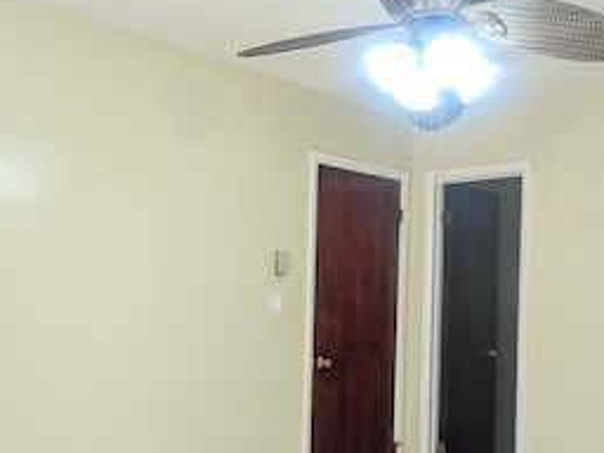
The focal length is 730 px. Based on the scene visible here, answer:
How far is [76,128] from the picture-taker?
2.98 m

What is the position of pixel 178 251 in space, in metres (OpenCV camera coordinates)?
(-0.56, 0.12, 3.32)

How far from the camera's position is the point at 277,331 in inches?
147

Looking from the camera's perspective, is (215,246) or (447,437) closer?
(215,246)

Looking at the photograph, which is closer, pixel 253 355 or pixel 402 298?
pixel 253 355

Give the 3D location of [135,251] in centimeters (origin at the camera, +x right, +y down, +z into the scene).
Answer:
(-71, 11, 315)

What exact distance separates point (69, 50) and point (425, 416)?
112 inches

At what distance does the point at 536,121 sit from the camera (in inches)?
158

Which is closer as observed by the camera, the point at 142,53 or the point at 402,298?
the point at 142,53

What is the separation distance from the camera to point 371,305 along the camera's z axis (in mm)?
4228

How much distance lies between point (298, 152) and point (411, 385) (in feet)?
5.28

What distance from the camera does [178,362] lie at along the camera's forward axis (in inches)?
130

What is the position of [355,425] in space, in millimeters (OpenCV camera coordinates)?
(306, 1145, 4124)

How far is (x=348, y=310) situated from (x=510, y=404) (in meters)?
1.93

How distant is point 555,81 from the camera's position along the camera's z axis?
145 inches

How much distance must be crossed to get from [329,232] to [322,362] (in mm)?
707

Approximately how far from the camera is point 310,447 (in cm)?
387

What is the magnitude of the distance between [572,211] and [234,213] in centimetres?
176

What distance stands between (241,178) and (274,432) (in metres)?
1.30

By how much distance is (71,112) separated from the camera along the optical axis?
2.97m

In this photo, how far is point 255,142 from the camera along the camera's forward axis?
12.1ft
